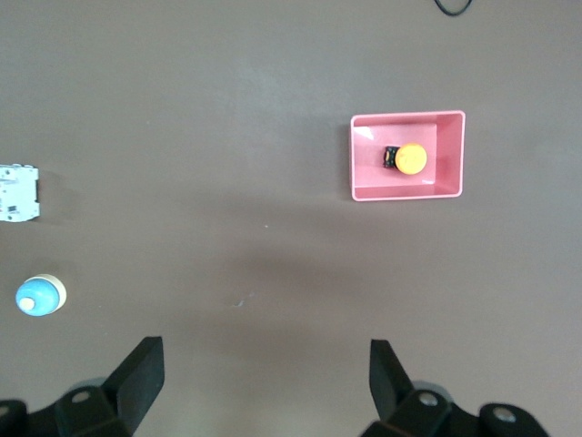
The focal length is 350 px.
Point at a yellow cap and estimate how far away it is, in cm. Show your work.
Location: (411, 155)
Endpoints: (411, 143), (411, 174)
Apparent size = 174 − 143 = 31 px
Real size ≈ 3.8 cm
Depth = focal length × real size ÷ apparent size = 350 × 3.8 ÷ 31 = 42.9 cm
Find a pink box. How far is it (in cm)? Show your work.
Location: (439, 131)
Endpoints: (350, 158), (463, 153)
Apparent size = √((463 − 350)² + (158 − 153)²) = 113 px
Real size ≈ 15.1 cm
Depth = focal length × real size ÷ apparent size = 350 × 15.1 ÷ 113 = 46.8 cm
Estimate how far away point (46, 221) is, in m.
0.54
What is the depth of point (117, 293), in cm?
56.6
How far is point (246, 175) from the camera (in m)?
0.53
